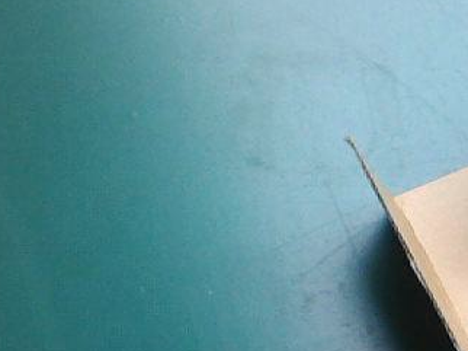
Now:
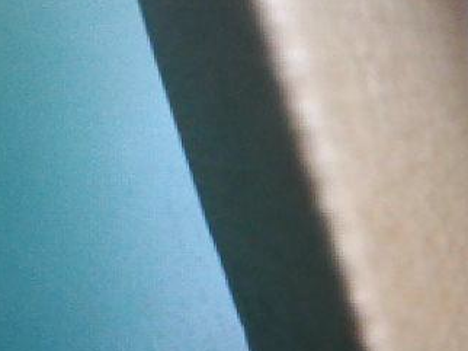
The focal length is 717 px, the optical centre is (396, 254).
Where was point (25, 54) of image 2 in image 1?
out of view
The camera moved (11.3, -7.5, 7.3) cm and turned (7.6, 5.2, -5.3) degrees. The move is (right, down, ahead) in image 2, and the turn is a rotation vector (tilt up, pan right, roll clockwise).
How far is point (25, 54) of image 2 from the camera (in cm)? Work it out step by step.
Match in image 1: out of view, so can't triangulate
Depth by eye ~ 43.2 cm
